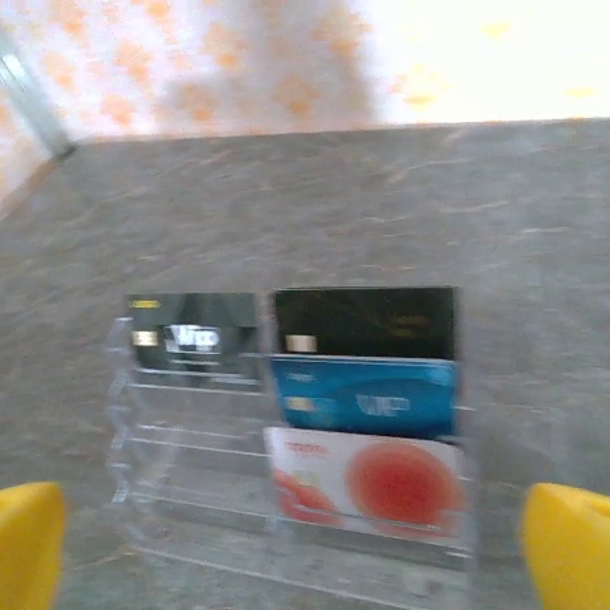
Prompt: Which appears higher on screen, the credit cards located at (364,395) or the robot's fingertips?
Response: In the picture, the credit cards located at (364,395) appears higher than the robot's fingertips.

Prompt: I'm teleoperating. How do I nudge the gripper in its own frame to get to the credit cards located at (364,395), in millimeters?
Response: The hand-frame displacement from the fingertips to the credit cards located at (364,395) is 32 mm to the right, 67 mm down and 131 mm forward.

